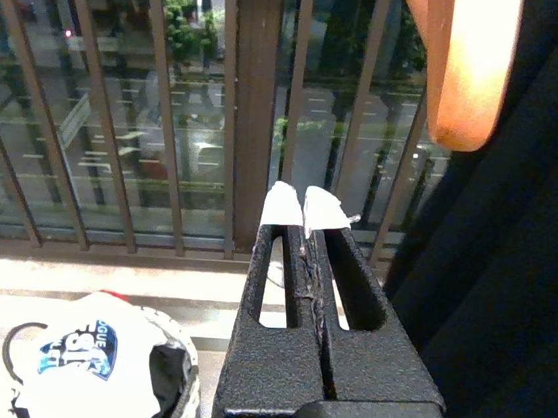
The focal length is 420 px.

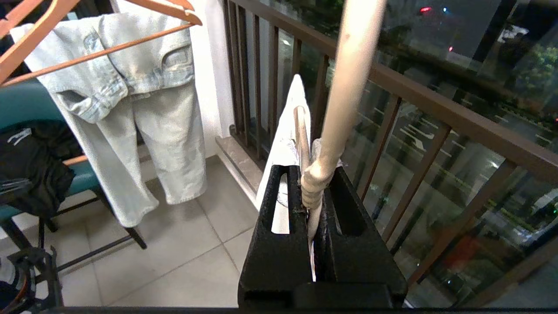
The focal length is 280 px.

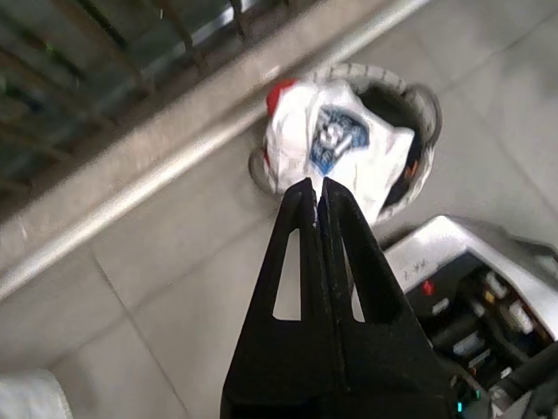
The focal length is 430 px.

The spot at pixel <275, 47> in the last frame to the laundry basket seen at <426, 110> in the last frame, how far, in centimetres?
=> 44.0
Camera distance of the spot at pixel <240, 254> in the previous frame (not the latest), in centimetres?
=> 141.6
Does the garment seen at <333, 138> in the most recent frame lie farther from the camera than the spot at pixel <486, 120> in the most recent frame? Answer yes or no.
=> no
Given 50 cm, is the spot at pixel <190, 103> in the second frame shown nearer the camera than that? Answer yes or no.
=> no
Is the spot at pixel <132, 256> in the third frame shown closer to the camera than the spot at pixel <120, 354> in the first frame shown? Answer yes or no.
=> no
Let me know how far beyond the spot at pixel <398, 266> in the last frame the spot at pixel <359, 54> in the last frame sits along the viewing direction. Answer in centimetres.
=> 27.0
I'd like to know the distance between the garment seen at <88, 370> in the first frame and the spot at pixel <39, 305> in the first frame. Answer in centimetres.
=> 62.8
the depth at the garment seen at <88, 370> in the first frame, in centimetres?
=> 74.3
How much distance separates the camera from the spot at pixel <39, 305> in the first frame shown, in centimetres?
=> 124.5
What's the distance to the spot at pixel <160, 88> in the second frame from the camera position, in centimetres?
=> 88.1
